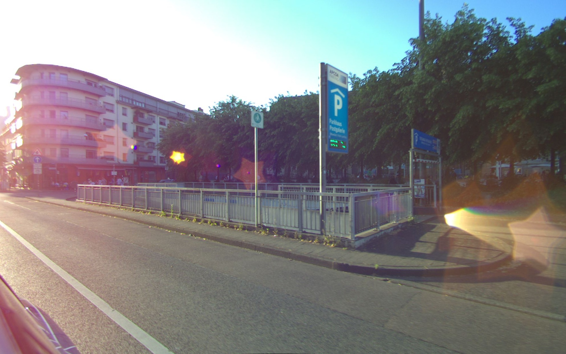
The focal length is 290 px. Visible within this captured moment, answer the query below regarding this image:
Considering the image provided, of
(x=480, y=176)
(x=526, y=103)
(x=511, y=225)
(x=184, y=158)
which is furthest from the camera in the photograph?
(x=184, y=158)

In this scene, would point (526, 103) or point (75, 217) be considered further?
point (75, 217)

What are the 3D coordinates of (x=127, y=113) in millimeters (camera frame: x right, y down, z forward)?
(-28872, -11633, 56155)

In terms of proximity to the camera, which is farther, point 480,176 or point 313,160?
point 313,160

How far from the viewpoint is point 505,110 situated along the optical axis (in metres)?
10.8

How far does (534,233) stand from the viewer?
7.39 metres

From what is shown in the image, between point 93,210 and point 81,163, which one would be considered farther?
point 81,163

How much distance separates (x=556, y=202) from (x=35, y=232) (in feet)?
54.4

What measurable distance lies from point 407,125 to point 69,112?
50468mm

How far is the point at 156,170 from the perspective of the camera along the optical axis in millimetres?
63689

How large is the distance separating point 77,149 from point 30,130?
322 inches

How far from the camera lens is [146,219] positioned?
1062cm

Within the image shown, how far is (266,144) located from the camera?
21690mm

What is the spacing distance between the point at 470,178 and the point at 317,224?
7.85 m

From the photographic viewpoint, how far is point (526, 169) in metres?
63.3

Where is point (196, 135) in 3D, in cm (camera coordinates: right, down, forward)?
(-737, -356, 2643)

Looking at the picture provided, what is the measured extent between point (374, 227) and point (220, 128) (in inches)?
782

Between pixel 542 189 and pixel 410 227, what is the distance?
6.33 metres

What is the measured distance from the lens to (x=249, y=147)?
965 inches

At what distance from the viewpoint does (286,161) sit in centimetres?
2121

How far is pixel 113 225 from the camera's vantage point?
9948mm

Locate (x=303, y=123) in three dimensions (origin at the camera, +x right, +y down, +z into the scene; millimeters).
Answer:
(1752, -3618, 20955)

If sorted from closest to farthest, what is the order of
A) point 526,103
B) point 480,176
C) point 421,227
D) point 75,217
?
point 421,227 < point 526,103 < point 75,217 < point 480,176
